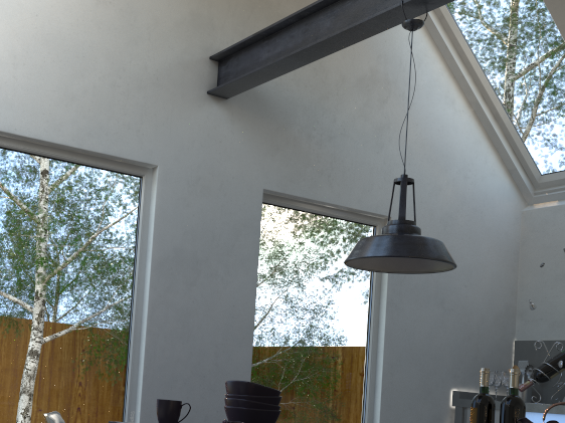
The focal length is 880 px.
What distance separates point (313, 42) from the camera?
432cm

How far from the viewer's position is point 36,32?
4.38 m

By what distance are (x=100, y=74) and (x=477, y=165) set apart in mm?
2778

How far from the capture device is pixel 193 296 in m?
4.74

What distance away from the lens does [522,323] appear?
6.29 meters

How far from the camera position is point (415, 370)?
570cm

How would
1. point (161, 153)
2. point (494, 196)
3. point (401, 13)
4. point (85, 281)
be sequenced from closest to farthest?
point (401, 13)
point (85, 281)
point (161, 153)
point (494, 196)

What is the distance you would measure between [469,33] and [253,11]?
155 centimetres

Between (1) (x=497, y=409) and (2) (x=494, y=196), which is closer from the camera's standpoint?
(1) (x=497, y=409)

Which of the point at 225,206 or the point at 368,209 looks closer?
the point at 225,206

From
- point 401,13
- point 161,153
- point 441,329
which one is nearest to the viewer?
point 401,13

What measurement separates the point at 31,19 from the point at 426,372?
10.5 feet

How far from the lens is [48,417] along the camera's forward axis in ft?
9.88

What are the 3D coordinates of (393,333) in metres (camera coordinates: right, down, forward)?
(0.67, 0.75, 5.62)

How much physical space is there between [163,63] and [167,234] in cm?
91

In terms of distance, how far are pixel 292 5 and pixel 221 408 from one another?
2.37m

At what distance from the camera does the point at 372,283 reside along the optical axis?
18.6ft

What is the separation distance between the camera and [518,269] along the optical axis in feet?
21.0

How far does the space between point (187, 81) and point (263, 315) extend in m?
1.37

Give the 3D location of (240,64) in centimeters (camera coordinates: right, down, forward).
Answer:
(-22, -77, 488)

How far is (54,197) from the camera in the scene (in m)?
4.41

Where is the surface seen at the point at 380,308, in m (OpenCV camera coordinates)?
(0.59, 0.61, 5.64)

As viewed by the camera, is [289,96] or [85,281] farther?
[289,96]
